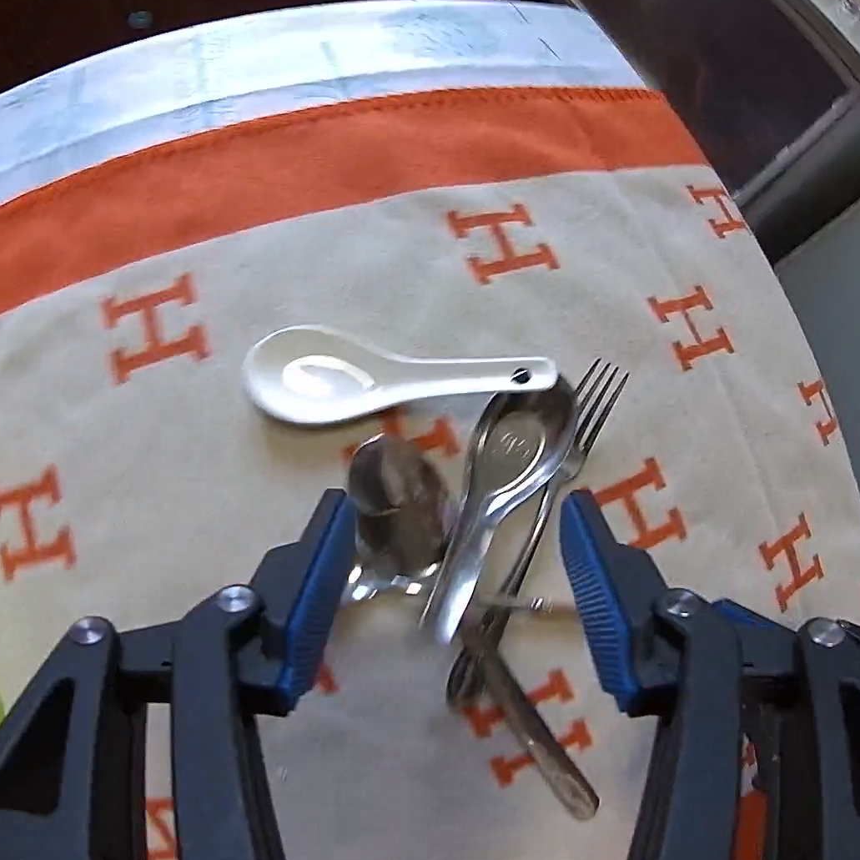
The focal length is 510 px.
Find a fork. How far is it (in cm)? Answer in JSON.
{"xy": [600, 390], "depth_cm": 23.7}
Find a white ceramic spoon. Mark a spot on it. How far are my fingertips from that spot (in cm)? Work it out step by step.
Where the fingertips would meet: pixel (449, 508), depth: about 13.1 cm
White ceramic spoon: pixel (312, 375), depth: about 20.5 cm
Forward = object depth - fingertip depth = 20.5 - 13.1 = 7.4 cm
Right of the fingertips: about -5.6 cm
Down from the fingertips: about -3.4 cm
Total distance = sqrt(forward^2 + right^2 + down^2) = sqrt(7.4^2 + (-5.6)^2 + (-3.4)^2) = 9.9 cm
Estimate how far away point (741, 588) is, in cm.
21.9
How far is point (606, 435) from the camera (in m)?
0.231
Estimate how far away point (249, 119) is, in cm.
25.2
